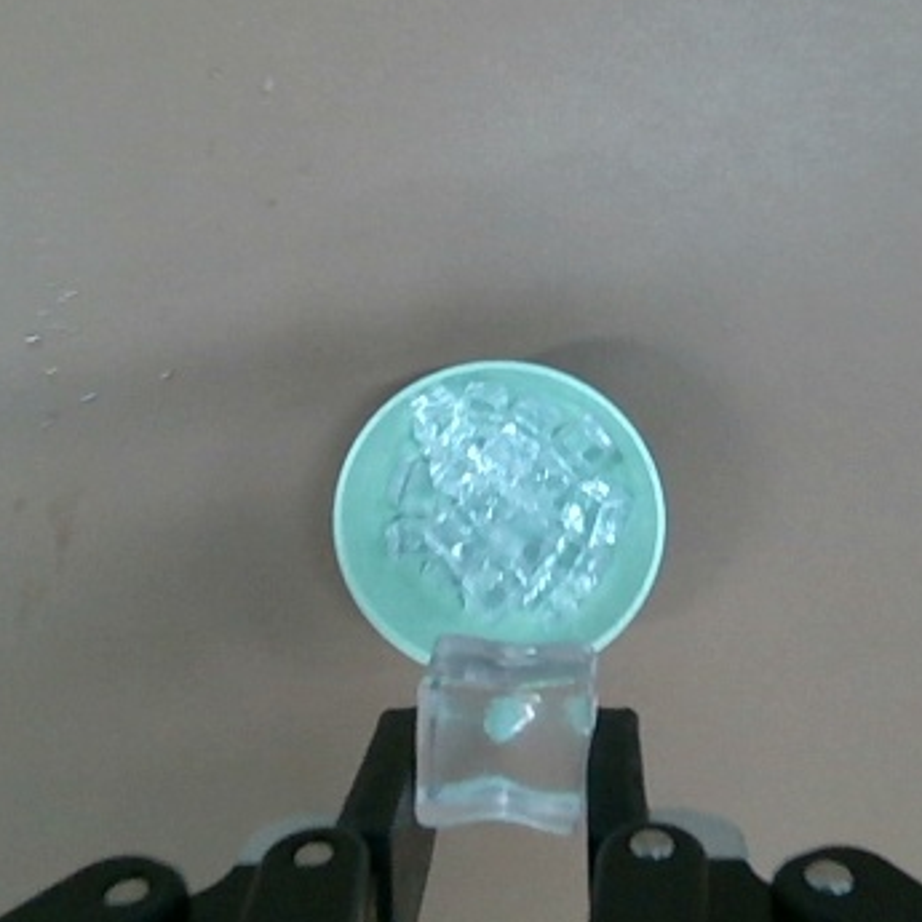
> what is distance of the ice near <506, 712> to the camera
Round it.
14 centimeters.
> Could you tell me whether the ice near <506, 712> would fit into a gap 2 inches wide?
Yes.
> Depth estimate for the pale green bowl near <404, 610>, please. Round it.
45 centimeters.
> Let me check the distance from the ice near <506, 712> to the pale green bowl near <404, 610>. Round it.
31 centimeters.
